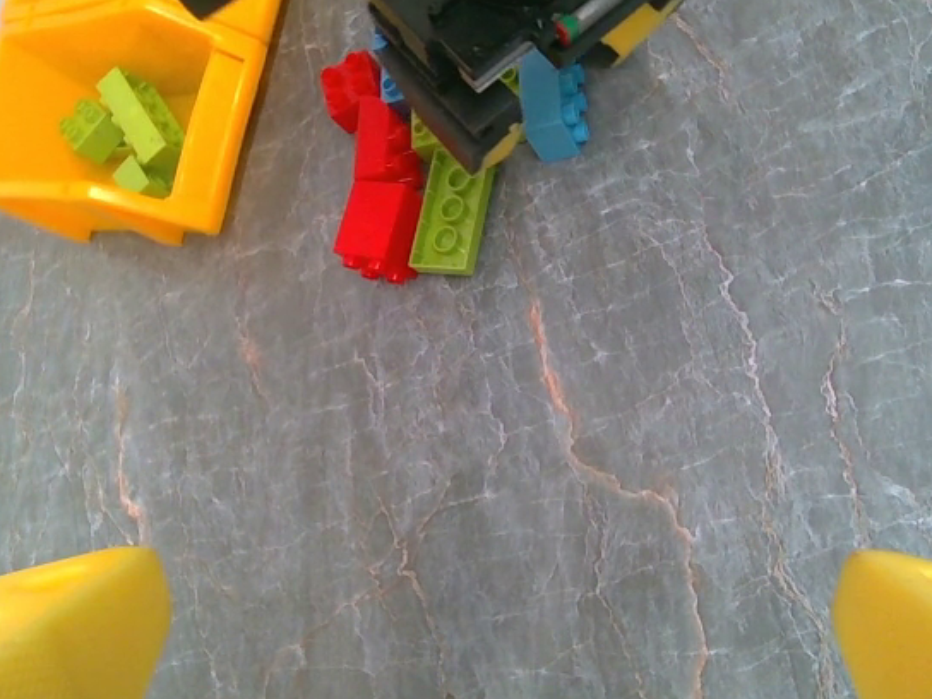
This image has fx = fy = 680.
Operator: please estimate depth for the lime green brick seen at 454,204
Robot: 33.2 cm.
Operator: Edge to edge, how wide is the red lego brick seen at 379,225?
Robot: 3.6 cm.
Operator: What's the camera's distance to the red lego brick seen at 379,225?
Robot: 32.2 cm.
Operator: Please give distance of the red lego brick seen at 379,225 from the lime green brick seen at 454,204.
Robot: 3.9 cm.
